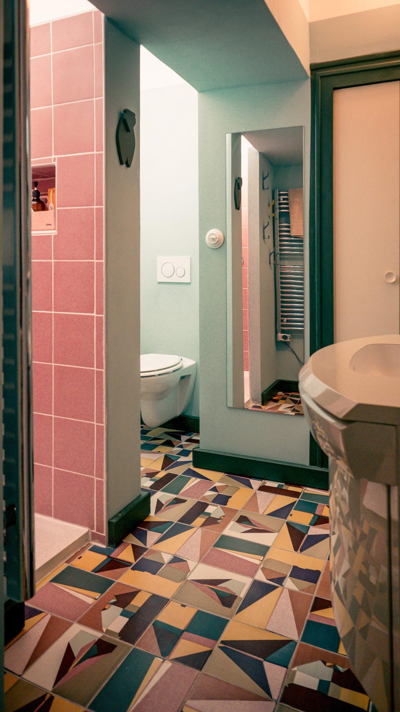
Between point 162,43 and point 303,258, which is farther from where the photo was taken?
point 303,258

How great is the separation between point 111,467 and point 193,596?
58 cm

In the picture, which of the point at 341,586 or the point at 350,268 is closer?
the point at 341,586

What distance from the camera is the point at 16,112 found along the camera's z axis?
3.07ft

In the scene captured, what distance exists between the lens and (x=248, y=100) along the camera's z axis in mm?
2539

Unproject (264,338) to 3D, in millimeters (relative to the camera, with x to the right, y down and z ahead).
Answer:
(352, -98, 2719)

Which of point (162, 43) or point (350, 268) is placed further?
point (350, 268)

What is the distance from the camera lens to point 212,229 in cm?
272

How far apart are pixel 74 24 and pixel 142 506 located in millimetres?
1947

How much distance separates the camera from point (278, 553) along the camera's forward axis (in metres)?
1.97

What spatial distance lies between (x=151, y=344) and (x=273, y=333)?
1.19 meters

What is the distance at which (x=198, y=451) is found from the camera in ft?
9.36

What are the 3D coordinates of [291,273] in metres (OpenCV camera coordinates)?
(0.48, -0.43, 2.60)

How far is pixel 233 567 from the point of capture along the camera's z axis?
1.88 m

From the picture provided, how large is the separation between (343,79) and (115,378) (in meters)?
1.78

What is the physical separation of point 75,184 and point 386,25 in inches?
64.2

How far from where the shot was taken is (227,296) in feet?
8.95

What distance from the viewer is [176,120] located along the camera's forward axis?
3344 millimetres

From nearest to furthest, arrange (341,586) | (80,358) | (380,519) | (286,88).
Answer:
(380,519) → (341,586) → (80,358) → (286,88)

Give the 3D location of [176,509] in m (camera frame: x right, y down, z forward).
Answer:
(-0.11, 0.72, 2.34)

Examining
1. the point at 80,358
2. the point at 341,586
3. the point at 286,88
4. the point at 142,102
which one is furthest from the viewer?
the point at 142,102

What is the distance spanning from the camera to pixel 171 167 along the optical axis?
3.39 meters

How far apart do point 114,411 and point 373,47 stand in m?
2.04
